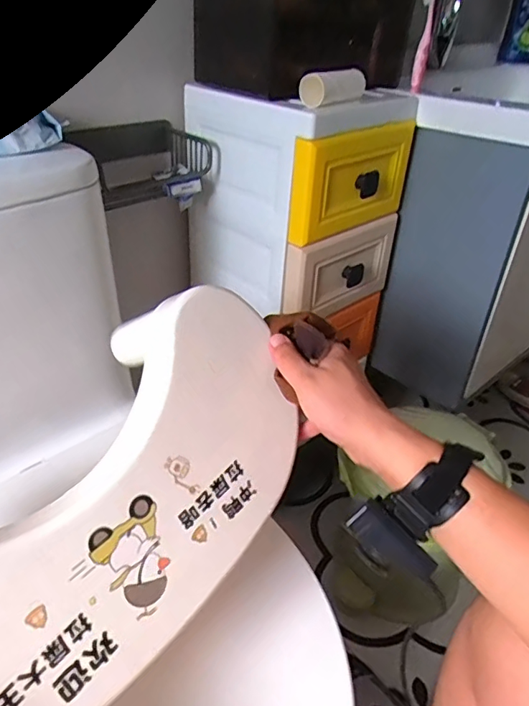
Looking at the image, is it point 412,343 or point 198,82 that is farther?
point 412,343

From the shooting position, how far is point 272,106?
0.67m

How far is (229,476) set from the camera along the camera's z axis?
0.41m

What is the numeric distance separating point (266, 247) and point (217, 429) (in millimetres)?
438

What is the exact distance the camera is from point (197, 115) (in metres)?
0.79

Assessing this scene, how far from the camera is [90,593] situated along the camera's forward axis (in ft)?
1.10

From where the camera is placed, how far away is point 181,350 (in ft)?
1.30

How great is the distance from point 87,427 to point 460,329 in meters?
0.64

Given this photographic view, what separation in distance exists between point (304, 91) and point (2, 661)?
2.182 ft

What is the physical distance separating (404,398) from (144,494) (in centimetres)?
75.1

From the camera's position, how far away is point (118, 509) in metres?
0.35

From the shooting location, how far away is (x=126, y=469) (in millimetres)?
362

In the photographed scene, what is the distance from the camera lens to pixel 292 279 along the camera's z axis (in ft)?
2.50

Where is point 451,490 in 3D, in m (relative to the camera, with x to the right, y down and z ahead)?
(0.131, 0.096, 0.362)

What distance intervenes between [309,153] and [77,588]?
56.1 centimetres

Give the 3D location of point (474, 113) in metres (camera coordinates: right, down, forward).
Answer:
(0.291, -0.332, 0.707)

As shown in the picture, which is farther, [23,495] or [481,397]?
[481,397]

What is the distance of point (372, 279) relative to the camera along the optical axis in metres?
0.89

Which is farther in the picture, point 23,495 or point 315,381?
point 23,495

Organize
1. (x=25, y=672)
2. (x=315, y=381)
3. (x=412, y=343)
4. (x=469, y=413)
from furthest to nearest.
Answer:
(x=469, y=413) → (x=412, y=343) → (x=315, y=381) → (x=25, y=672)

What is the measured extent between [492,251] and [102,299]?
23.08 inches

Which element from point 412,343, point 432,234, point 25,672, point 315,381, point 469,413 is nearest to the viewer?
point 25,672

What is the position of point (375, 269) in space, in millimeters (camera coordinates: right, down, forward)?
(190, -144, 877)
